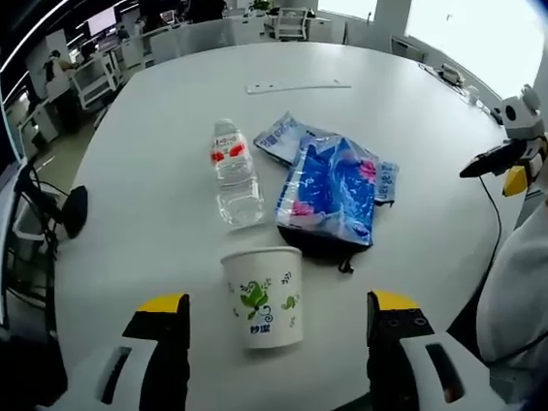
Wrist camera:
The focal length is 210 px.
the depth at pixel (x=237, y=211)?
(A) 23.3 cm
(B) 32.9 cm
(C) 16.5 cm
(A)
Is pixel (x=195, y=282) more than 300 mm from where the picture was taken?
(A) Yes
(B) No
(B)
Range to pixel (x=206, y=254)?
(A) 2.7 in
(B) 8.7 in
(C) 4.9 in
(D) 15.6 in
(B)
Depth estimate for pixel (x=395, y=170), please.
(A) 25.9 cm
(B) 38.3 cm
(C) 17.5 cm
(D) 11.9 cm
(A)
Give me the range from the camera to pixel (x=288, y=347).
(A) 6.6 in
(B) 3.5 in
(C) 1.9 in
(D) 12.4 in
(A)
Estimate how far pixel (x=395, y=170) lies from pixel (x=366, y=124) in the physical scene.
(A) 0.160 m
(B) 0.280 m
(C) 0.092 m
(A)
